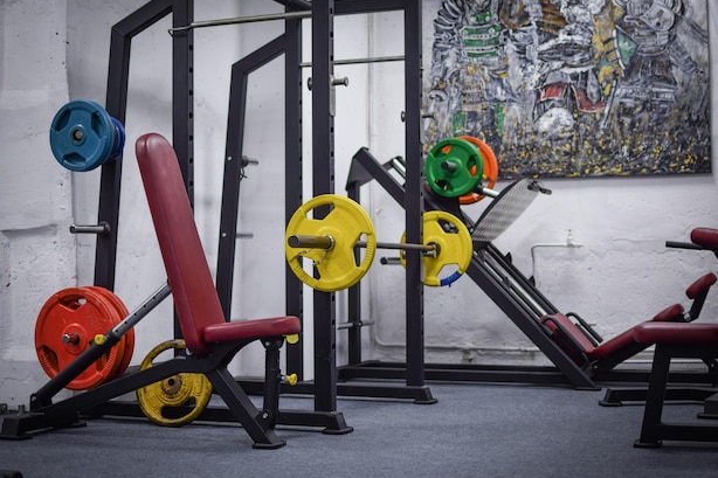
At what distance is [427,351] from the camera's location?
6.27m

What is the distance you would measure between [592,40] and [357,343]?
245cm

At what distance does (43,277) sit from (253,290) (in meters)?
1.45

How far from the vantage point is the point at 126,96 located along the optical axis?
4.23 meters

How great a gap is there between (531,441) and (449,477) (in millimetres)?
738

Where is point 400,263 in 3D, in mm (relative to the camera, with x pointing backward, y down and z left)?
(-5243, 139, -235)

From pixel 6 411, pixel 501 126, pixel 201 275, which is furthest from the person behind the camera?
pixel 501 126

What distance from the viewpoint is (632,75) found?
19.2ft

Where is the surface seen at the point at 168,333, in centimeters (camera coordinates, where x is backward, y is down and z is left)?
(-479, 49, 98)

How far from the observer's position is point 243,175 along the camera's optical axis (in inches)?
189

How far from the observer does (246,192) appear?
5.34m

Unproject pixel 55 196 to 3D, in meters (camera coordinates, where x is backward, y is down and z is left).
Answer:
(-4.15, -0.19, 1.36)

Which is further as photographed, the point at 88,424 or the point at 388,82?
the point at 388,82

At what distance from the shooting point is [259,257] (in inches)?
212

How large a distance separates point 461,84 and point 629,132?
1.15m

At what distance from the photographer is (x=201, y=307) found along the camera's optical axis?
3.35 metres

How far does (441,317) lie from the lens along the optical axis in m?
6.25

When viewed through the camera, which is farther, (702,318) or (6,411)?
(702,318)

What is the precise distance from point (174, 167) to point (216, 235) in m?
1.66

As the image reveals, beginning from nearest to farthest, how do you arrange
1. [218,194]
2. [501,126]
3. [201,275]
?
[201,275] → [218,194] → [501,126]

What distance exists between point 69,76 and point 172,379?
1494 mm

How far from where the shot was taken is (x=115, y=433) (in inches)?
143

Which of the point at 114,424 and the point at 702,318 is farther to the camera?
the point at 702,318
